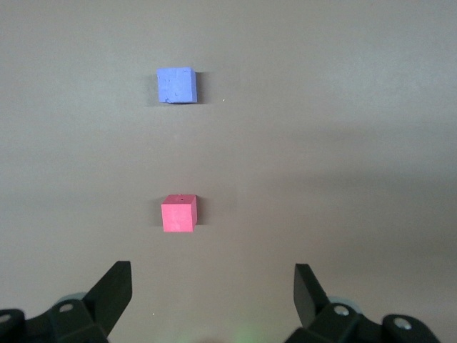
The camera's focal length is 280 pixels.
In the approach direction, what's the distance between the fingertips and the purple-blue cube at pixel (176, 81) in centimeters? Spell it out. Thirty-four centimetres
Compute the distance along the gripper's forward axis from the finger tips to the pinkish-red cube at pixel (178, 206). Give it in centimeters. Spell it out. Thirty-eight centimetres
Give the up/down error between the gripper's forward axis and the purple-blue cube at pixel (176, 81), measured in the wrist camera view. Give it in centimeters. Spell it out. Up: twenty centimetres
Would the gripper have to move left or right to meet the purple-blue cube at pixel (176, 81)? Left
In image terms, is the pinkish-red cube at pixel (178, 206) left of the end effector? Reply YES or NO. YES
